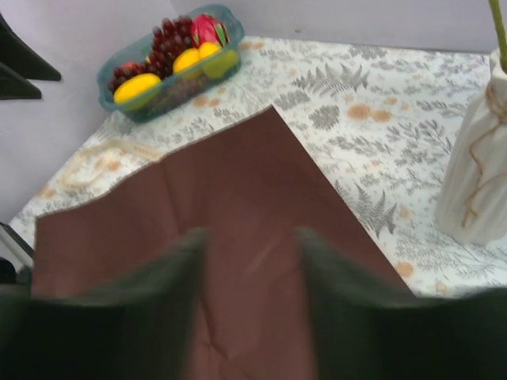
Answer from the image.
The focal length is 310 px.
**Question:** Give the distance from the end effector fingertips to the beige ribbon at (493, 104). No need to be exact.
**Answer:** About 0.23 metres

